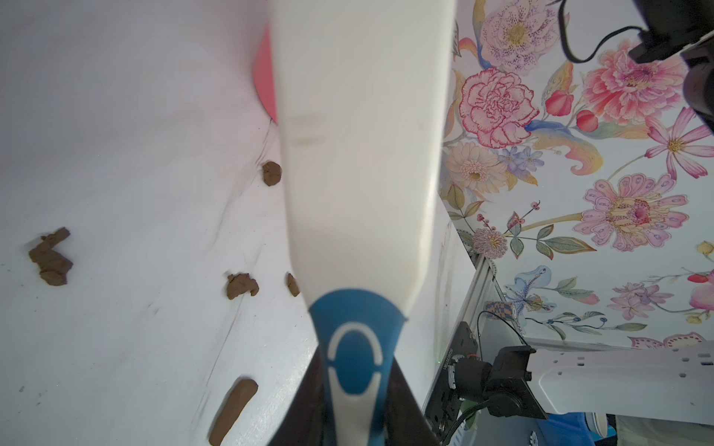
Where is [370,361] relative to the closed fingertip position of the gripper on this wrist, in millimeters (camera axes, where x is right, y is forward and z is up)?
(4, -37, 19)

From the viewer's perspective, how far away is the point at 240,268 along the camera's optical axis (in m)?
0.276

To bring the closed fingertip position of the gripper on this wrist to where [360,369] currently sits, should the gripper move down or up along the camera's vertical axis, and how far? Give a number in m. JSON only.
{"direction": "up", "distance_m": 0.017}

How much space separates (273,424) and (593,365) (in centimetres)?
39.2

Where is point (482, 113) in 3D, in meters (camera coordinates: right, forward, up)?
(0.272, 0.529, 0.205)

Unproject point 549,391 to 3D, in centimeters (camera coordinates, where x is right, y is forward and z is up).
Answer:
(26.8, 34.2, -22.4)

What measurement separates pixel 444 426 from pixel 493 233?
1.360 ft

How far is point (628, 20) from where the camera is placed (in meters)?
0.366

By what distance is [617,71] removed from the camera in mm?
394

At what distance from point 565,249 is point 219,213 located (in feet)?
2.236

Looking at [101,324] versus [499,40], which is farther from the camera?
[499,40]

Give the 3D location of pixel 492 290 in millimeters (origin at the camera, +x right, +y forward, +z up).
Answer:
(368, 662, -182)

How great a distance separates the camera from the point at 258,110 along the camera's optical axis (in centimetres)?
33.0

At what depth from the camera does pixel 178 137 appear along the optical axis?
0.264m

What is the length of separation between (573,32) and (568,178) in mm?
237

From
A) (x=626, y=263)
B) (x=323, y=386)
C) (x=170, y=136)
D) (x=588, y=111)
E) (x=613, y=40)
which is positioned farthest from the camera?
(x=626, y=263)

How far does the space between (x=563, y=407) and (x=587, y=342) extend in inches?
16.41

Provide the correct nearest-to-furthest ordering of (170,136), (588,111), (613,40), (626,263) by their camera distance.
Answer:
1. (170,136)
2. (613,40)
3. (588,111)
4. (626,263)

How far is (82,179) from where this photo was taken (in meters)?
0.211

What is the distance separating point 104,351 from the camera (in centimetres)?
19.9

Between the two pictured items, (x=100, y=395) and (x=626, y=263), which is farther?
(x=626, y=263)

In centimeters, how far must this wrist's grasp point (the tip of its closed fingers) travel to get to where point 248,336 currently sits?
21.7

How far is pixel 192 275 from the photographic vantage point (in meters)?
0.247

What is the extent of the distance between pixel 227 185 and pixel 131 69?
13.5 cm

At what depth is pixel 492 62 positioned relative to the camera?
1.574 feet

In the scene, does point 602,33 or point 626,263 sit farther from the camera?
point 626,263

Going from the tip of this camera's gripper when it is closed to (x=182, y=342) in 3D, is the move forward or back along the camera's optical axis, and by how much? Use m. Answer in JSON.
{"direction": "forward", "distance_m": 0.136}
